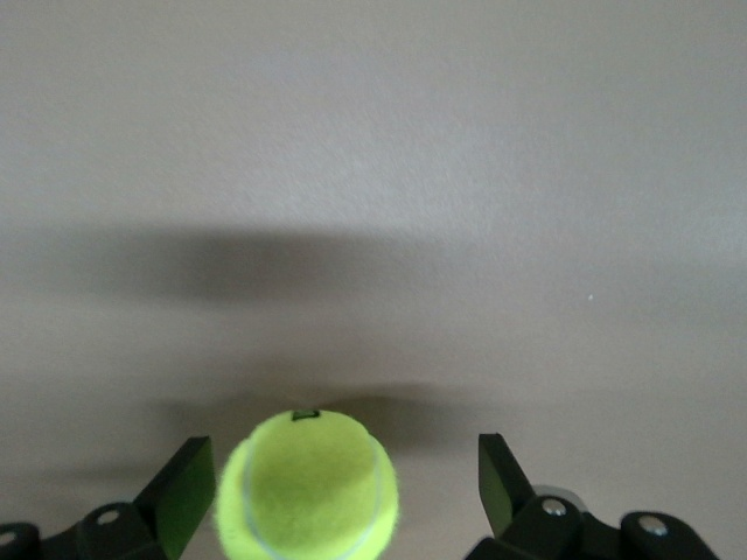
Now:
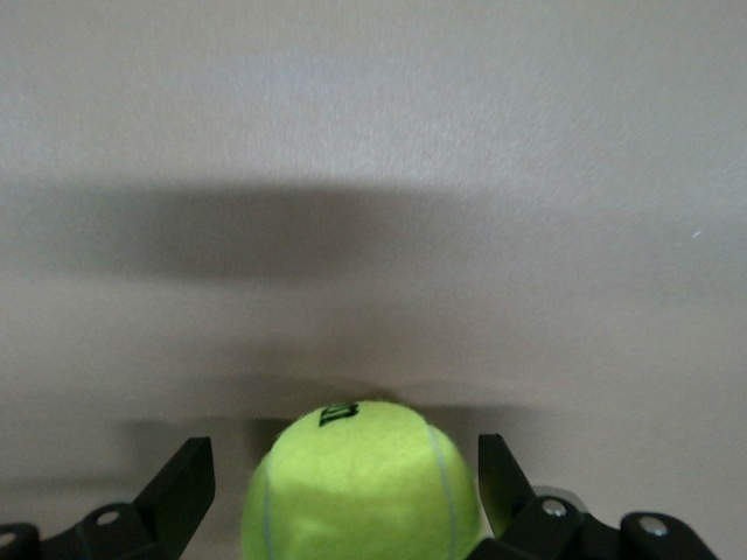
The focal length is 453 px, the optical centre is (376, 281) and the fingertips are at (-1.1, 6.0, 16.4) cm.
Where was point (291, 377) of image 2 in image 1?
[286, 378]
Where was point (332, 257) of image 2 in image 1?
[323, 286]
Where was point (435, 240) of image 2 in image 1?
[417, 273]
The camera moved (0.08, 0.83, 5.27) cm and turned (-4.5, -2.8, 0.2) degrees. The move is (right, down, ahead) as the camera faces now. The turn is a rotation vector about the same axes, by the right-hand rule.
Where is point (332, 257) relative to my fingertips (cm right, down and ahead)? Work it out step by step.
Same point in image 1: (323, 286)
Lens distortion: small
Corrected for the turn = (323, 286) rotated by (4.5, 2.8, -0.2) degrees = (345, 251)
Shift in x = 345 - 332 = 13 px
Pixels from centre = 345 - 376 = -31 px
Depth = (focal length * move right - pixels from centre * move ahead) / shift = (453 * 0.08 - (-31) * 5.27) / 13 = (36.24 - (-163.37)) / 13 = 199.61 / 13 = 15.4 cm
Right of the camera = (x - centre x) * depth / focal length = (332 - 376) * 15.4 / 453 = -1.5 cm
Down from the camera = (y - centre y) * depth / focal length = (257 - 281) * 15.4 / 453 = -0.8 cm
From the fingertips = (right, down, depth) - fingertips = (-1.5, -0.8, 15.4) - (-1.1, 6.0, 16.4) = (-0.4, -6.8, -1.0) cm
Between the fingers? no
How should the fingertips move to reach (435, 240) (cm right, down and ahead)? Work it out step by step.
Same point in image 1: (417, 273)
Lens distortion: small
Corrected for the turn = (417, 273) rotated by (4.5, 2.8, -0.2) degrees = (440, 237)
Shift in x = 440 - 435 = 5 px, too small to triangulate
Depth by eye: about 14.9 cm
Right of the camera = (x - centre x) * depth / focal length = (435 - 376) * 14.9 / 453 = 1.9 cm
Down from the camera = (y - centre y) * depth / focal length = (240 - 281) * 14.9 / 453 = -1.3 cm
From the fingertips = (right, down, depth) - fingertips = (1.9, -1.3, 14.9) - (-1.1, 6.0, 16.4) = (3.0, -7.3, -1.5) cm
Between the fingers? no
